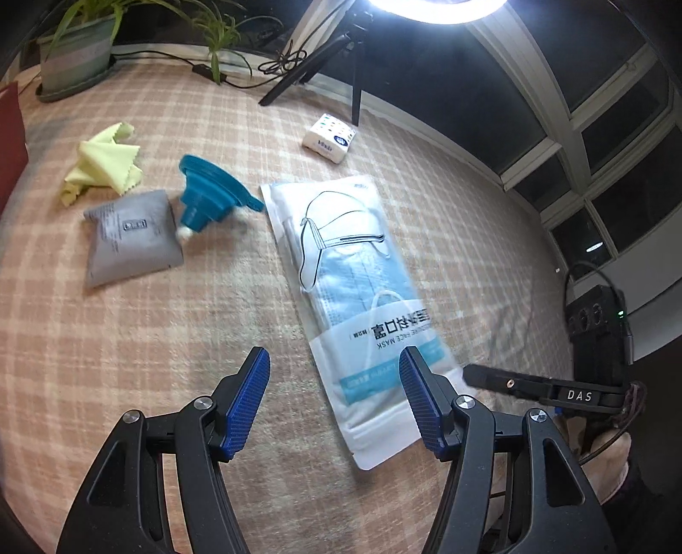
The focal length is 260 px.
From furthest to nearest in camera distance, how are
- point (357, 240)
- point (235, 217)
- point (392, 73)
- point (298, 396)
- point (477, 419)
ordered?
point (392, 73), point (357, 240), point (235, 217), point (298, 396), point (477, 419)

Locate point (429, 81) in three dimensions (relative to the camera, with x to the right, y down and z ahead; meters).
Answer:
(0.219, -0.471, 0.448)

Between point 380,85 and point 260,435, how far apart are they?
63.9 centimetres

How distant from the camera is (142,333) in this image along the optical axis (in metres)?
0.127

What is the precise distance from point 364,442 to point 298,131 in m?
0.352

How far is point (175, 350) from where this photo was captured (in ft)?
0.442

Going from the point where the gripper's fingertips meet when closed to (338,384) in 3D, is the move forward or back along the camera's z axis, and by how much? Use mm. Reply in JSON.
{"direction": "forward", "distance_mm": 43}

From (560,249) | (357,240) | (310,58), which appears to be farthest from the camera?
(560,249)

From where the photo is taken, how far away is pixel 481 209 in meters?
0.527

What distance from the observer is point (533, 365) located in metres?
0.358

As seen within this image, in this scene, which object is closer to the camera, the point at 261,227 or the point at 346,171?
the point at 261,227

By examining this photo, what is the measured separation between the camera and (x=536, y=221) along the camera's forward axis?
108.8 cm

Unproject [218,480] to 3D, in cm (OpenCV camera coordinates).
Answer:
(-2.9, 4.8, 4.6)

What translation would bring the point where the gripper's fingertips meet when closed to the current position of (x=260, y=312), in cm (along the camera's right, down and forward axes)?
(-5.2, -1.5, 4.4)

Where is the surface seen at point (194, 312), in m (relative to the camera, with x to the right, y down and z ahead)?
(-0.092, 0.019, 0.151)

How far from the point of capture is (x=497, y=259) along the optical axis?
0.443m

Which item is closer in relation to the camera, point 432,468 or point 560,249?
point 432,468

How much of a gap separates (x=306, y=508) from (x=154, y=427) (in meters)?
0.124

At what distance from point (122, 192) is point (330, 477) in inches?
10.38

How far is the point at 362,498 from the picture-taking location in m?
0.142

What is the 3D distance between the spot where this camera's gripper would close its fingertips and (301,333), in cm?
5.8

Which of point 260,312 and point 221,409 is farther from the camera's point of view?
point 260,312

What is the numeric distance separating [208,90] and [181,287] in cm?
30.2

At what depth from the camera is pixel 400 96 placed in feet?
1.610

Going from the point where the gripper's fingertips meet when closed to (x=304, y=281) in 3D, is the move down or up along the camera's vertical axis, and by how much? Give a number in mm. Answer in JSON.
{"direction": "up", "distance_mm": 36}

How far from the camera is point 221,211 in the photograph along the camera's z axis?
173 mm

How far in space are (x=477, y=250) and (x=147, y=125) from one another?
507mm
